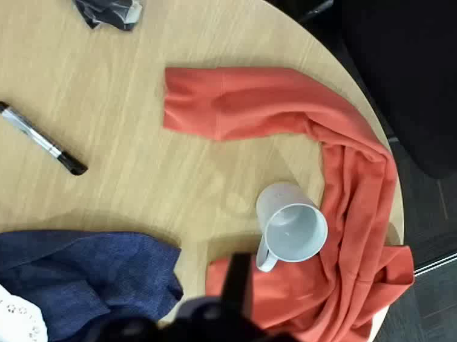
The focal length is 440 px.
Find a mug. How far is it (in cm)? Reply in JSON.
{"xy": [292, 225], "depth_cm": 69.6}
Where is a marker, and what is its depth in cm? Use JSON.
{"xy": [42, 139], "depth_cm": 61.6}
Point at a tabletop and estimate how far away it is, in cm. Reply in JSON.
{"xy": [138, 169], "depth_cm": 68.1}
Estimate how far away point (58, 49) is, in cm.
60.0
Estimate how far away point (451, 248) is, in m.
1.812
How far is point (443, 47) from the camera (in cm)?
100.2
